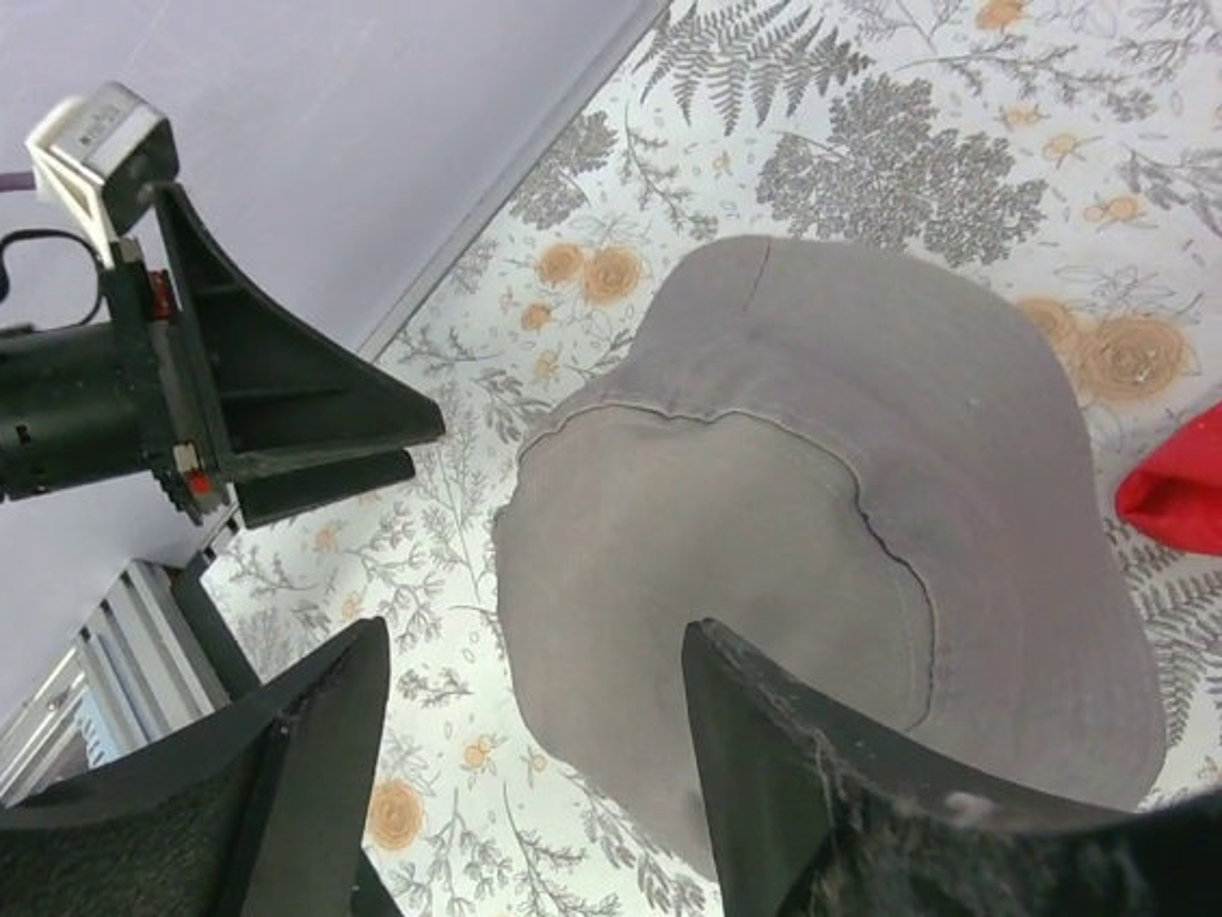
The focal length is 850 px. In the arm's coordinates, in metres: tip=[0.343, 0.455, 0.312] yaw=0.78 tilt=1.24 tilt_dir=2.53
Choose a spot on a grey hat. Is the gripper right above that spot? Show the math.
Grey hat: pixel (827, 459)
Where the gripper would land: (672, 686)
Gap right in the picture ≈ 0.042 m
Gap up in the picture ≈ 0.053 m
Picture right, in the arm's axes = (cos(yaw), sin(yaw)) = (cos(0.78), sin(0.78)) = (0.711, 0.703)
Picture up, in the arm's axes = (-sin(yaw), cos(yaw)) = (-0.703, 0.711)
Move = gap right × picture right + gap up × picture up = 0.042 × (0.711, 0.703) + 0.053 × (-0.703, 0.711) = (-0.007, 0.067) m
Goal = tip + move = (0.343, 0.455) + (-0.007, 0.067) = (0.336, 0.522) m
Distance to move = √((-0.007)² + 0.067²) = 0.067 m
Lined up (within 0.02 m)? 0.067 ≥ 0.02, so no
